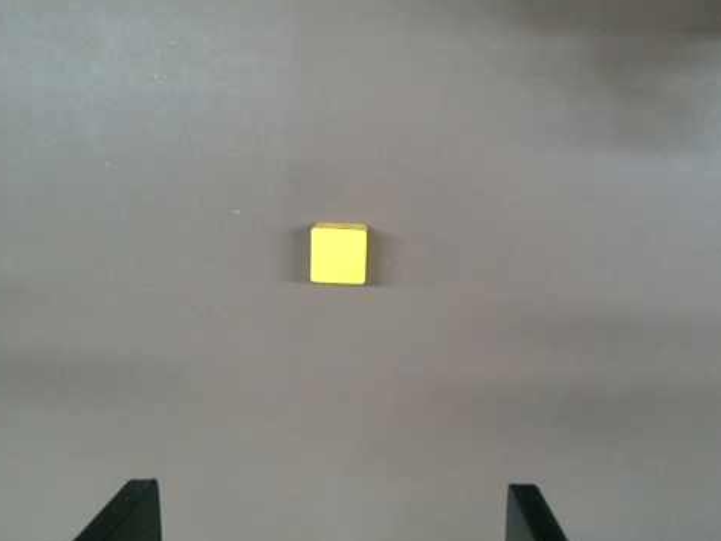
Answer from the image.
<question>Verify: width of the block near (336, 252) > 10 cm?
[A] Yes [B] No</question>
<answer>B</answer>
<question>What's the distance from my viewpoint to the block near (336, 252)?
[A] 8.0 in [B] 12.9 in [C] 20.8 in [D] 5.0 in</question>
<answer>C</answer>
